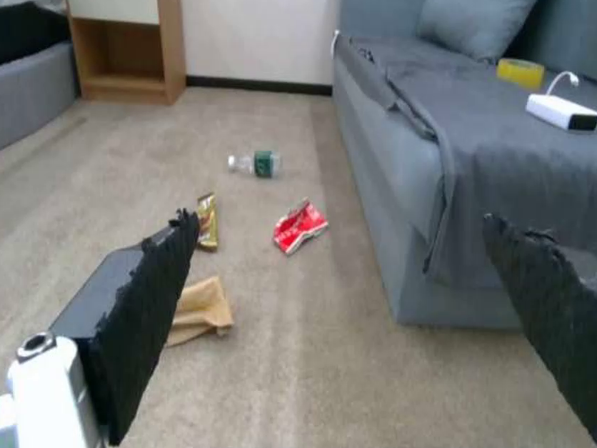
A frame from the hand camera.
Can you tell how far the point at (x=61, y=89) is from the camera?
1.53 m
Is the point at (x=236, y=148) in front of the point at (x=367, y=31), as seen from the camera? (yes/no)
yes
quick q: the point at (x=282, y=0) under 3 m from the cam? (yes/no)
yes
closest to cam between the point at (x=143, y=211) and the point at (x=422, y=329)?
the point at (x=422, y=329)
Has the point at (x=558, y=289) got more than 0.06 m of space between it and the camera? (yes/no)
yes
